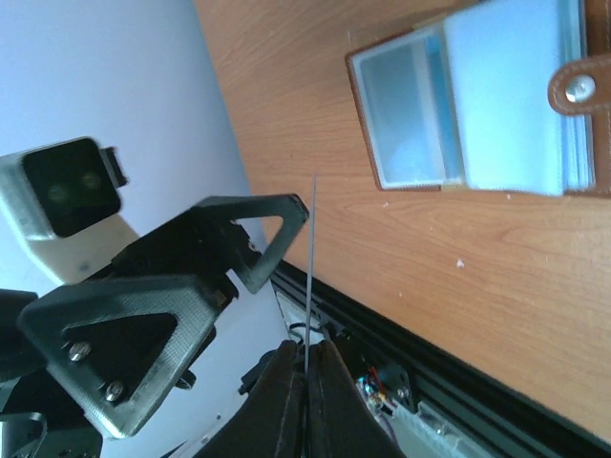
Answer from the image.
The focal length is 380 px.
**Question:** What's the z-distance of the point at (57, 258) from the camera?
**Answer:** roughly 6.7 inches

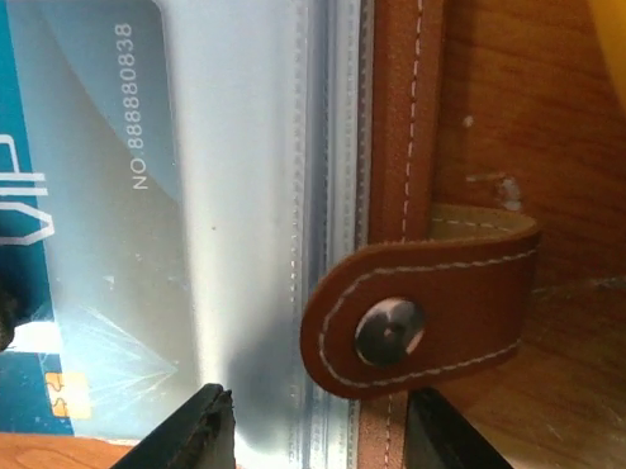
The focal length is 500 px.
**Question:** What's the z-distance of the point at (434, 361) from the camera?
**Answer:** roughly 3.0 inches

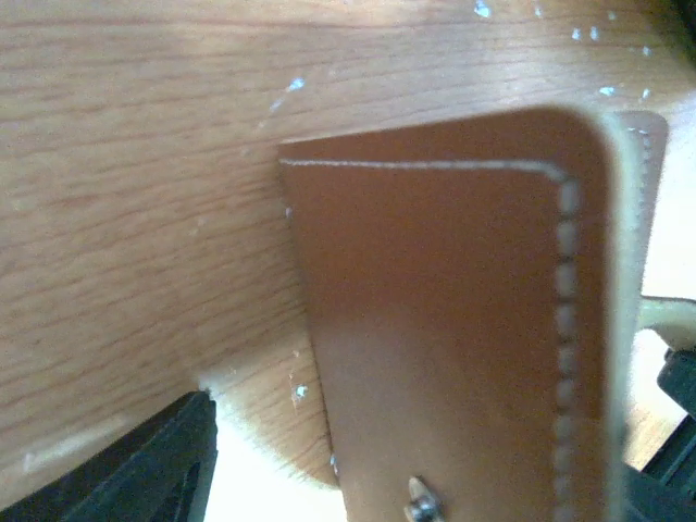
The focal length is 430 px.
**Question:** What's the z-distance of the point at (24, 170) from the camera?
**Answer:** roughly 2.8 inches

